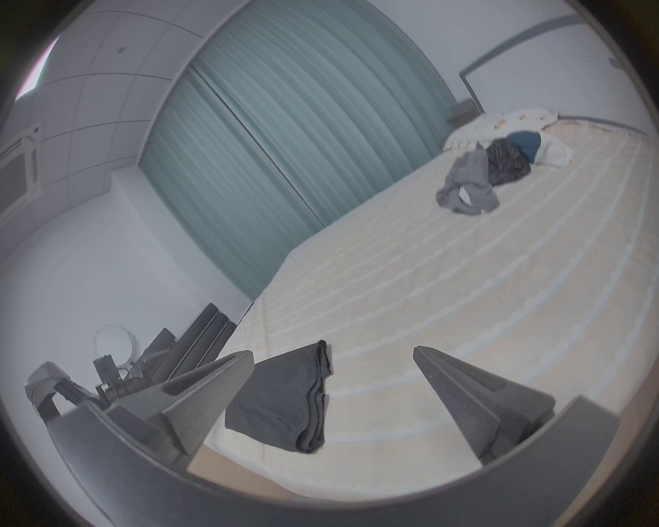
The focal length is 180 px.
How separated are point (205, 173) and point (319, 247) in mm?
1673

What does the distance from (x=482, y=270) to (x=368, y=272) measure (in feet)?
0.99

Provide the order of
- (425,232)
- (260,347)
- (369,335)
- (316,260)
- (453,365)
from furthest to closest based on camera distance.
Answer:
(316,260)
(260,347)
(425,232)
(369,335)
(453,365)

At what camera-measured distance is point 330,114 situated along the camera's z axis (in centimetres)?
121.1

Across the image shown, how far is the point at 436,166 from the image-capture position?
0.86m

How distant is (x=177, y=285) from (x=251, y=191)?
5.452 feet

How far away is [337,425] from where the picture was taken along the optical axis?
0.705 ft

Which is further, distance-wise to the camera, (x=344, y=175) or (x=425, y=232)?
(x=344, y=175)

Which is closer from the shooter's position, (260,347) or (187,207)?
(260,347)

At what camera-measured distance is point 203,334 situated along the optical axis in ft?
5.82

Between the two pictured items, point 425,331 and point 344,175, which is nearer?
point 425,331

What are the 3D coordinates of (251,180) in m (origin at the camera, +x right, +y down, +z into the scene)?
(-0.783, -0.840, 1.599)

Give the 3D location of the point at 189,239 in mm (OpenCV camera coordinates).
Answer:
(-1933, -333, 2065)

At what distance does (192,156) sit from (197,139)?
21.6 cm

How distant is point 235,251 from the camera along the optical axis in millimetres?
2085

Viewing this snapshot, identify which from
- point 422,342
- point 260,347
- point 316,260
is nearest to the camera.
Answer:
point 422,342

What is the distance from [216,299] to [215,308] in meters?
0.12

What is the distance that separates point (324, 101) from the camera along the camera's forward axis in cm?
115.6

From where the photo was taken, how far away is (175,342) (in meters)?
1.50

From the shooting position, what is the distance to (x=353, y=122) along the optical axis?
122.7cm

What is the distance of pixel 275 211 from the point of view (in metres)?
1.74

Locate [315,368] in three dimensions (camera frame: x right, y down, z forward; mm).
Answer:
(-26, 210, 326)

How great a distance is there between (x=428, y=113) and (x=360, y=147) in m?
0.69
